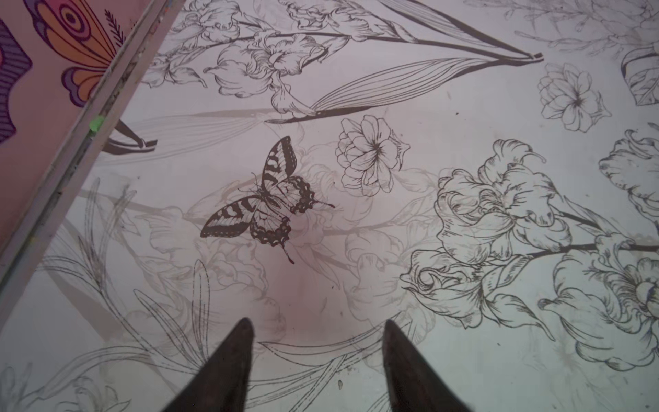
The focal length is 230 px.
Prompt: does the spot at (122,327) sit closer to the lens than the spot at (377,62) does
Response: yep

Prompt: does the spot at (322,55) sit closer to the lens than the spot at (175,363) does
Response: nope

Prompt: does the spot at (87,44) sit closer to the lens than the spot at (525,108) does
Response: nope

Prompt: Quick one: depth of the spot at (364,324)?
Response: 140 millimeters

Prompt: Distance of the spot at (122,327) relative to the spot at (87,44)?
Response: 261 millimeters

